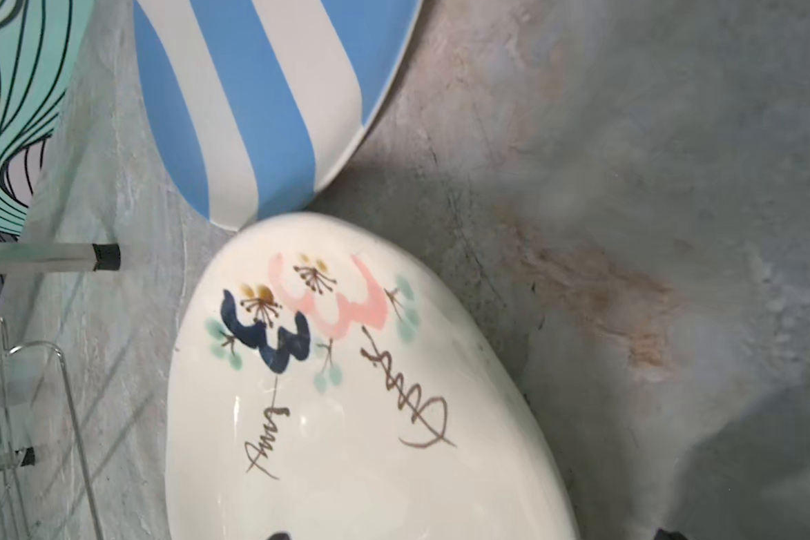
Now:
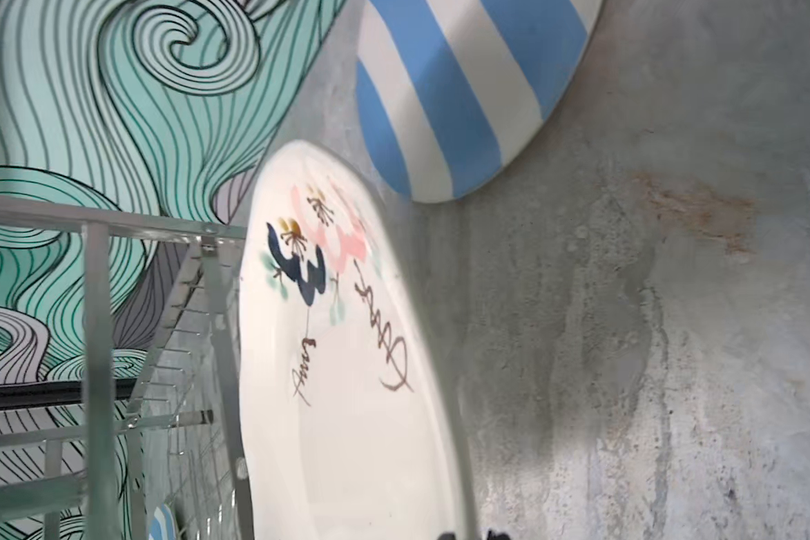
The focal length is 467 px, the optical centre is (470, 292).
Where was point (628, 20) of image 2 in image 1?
out of view
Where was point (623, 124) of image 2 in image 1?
[483, 136]
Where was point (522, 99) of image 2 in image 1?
[345, 80]
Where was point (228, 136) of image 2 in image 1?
[2, 95]
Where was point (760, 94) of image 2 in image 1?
[683, 108]
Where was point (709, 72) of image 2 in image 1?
[605, 62]
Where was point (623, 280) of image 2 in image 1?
hidden
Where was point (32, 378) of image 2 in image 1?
out of view
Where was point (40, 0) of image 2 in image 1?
out of view
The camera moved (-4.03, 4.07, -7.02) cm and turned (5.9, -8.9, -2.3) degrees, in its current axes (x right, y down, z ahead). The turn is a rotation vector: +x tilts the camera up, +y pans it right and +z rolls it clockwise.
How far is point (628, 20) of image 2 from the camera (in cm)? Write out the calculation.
Match in image 1: out of view, so can't triangulate
Depth by eye ≈ 20.0 cm
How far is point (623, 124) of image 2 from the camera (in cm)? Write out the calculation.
Match in image 1: (483, 136)
Lens distortion: small, but non-square pixels can throw off triangulation
Depth by eye ≈ 19.9 cm
